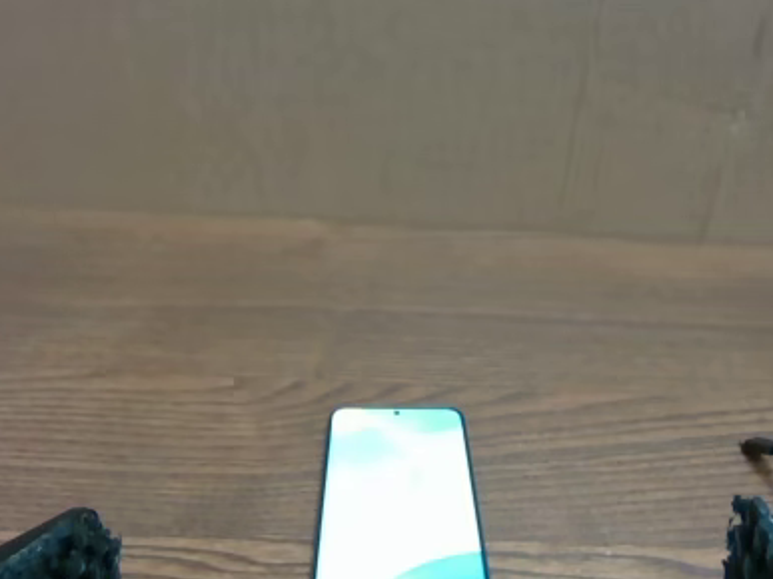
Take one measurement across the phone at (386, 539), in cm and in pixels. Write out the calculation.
Real size ≈ 7.3 cm
Edges: (318, 539), (482, 539)
Apparent size = 482 - 318 = 164 px
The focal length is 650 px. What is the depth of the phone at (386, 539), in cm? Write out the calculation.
Distance from the camera = focal length × real size / apparent size = 650 × 7.3 / 164 = 28.9 cm
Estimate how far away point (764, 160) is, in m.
0.607
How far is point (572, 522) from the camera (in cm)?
31.8
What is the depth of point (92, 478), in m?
0.322
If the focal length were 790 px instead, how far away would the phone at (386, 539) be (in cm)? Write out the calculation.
Distance from the camera = focal length × real size / apparent size = 790 × 7.3 / 164 = 35.2 cm
